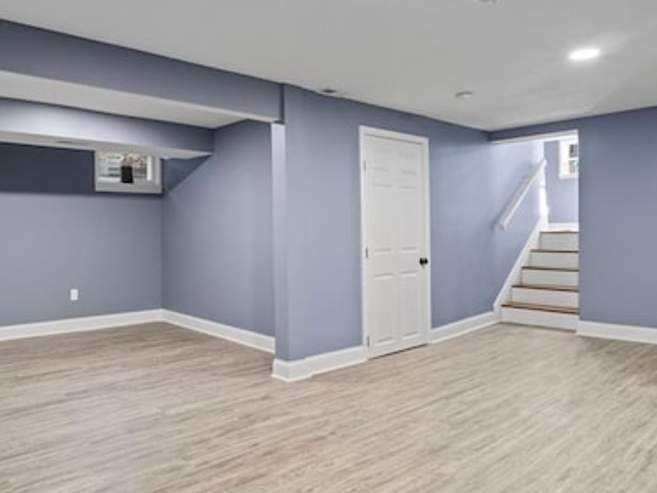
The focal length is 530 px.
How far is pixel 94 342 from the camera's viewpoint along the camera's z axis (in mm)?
5488

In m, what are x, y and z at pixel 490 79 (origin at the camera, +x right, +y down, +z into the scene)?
(1.25, -1.33, 4.41)

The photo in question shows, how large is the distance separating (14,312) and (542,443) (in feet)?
17.3

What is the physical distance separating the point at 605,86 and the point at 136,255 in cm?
531

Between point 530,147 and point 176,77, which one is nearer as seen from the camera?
point 176,77

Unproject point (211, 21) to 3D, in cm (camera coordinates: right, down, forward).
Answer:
(-67, -128, 291)

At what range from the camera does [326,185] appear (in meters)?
4.71

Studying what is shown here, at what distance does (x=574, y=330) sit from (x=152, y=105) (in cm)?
527

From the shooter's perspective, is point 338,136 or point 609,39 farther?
point 338,136

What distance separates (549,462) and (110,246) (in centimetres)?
525

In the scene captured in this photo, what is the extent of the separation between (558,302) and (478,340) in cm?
159

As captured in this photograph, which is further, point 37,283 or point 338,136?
point 37,283

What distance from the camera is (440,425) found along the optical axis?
3460 mm

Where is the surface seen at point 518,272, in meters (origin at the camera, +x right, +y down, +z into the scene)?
(2.48, 0.34, 7.58)

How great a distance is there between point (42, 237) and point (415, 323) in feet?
14.1

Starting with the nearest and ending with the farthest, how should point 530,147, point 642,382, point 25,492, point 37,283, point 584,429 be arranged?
point 25,492
point 584,429
point 642,382
point 37,283
point 530,147

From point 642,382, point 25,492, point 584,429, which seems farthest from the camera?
point 642,382

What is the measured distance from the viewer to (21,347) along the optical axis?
5130mm

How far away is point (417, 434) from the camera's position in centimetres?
330

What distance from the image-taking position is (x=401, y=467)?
2843mm

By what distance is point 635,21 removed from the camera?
3321mm

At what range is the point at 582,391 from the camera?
4252 millimetres

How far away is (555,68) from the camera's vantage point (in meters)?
4.21
